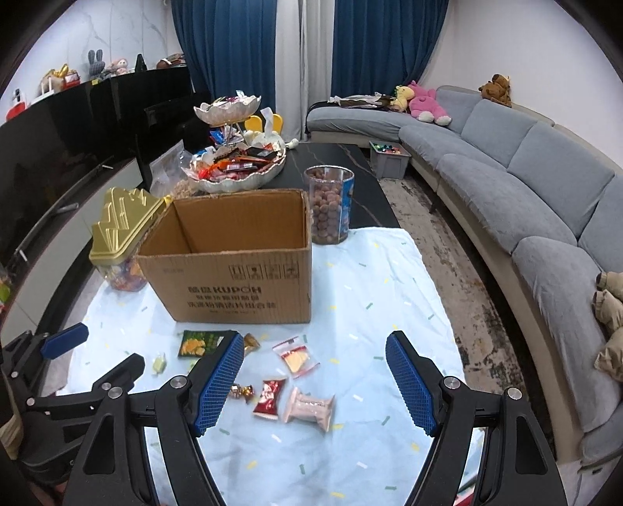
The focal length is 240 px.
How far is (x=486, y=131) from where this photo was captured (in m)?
1.249

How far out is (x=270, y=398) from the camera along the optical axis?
0.264 meters

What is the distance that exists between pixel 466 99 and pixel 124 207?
2.514m

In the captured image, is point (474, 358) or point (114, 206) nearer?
point (114, 206)

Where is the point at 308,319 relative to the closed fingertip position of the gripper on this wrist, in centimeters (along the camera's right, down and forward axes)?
(-1.2, 4.0, 22.3)

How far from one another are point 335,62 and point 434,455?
2.826 metres

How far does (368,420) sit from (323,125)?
76.01 inches

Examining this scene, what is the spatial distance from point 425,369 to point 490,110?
84.75 inches

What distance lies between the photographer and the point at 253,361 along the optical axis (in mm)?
317

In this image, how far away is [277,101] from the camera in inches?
80.56

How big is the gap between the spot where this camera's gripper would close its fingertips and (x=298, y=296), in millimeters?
180

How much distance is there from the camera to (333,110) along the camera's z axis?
1.672 m

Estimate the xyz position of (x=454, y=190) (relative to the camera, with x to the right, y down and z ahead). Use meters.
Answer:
(0.672, -0.373, 0.973)

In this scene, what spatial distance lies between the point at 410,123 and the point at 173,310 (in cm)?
205.5

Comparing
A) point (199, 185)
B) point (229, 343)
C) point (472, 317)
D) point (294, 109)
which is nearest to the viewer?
point (229, 343)

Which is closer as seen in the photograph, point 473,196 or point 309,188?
point 309,188

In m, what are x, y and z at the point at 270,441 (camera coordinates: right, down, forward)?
(-0.055, 0.215, 0.236)

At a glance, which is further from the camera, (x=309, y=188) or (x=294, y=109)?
(x=294, y=109)

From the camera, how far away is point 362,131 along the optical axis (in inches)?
65.25

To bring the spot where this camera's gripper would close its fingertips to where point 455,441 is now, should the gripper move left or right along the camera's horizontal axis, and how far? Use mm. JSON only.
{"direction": "right", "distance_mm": 39}

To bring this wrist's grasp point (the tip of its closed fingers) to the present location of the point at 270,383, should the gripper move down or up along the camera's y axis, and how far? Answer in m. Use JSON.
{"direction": "down", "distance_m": 0.112}

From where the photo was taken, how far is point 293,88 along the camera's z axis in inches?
76.67

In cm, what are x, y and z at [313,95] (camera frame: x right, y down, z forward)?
(-2.2, -184.9, 208.6)

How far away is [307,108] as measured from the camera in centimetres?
210.7

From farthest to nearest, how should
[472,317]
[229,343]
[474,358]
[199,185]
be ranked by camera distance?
[472,317], [474,358], [199,185], [229,343]

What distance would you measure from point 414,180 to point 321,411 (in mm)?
1817

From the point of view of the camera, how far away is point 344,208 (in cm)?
44.8
